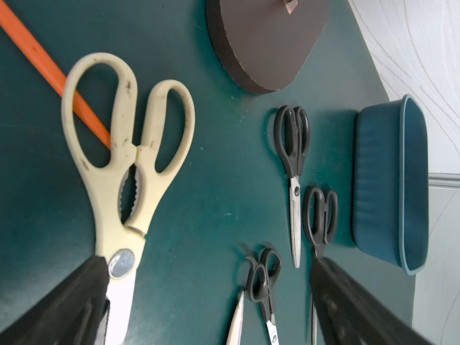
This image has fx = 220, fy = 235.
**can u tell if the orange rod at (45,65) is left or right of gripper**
left

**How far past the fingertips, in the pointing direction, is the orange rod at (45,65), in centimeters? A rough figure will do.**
about 5 cm

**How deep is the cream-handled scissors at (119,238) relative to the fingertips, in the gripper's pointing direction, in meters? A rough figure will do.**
about 0.03 m

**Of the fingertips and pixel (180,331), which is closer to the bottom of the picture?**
pixel (180,331)

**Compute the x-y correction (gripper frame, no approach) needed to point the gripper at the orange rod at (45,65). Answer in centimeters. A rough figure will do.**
8 cm to the left and 7 cm up

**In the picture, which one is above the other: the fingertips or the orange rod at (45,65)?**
the orange rod at (45,65)

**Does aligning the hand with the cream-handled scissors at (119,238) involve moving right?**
no

